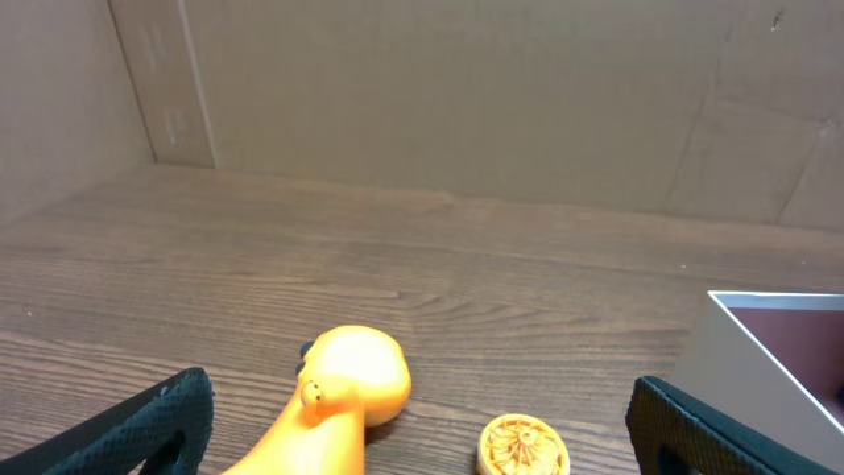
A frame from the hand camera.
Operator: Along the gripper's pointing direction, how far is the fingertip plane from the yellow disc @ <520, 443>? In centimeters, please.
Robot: The along-axis distance from the fingertips to the yellow disc @ <520, 443> works out to 10 centimeters.
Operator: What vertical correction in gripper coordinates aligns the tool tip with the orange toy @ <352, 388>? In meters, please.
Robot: The gripper's vertical error to the orange toy @ <352, 388>, expressed in its own frame, is 0.10 meters down.
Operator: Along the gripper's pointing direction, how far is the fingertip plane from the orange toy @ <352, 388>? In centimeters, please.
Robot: The along-axis distance from the fingertips to the orange toy @ <352, 388> works out to 10 centimeters.
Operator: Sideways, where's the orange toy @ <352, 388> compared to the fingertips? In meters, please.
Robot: The left-right offset of the orange toy @ <352, 388> with respect to the end effector is 0.04 meters to the left.
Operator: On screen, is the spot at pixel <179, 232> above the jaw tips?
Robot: Yes.
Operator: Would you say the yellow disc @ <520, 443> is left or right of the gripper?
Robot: The yellow disc @ <520, 443> is positioned to the gripper's right.
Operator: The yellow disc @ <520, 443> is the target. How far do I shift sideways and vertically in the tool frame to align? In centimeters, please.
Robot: To center the yellow disc @ <520, 443> on the tool axis, the gripper moves 6 centimeters to the right and 14 centimeters down.
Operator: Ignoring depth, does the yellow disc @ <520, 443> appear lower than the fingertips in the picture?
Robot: Yes.
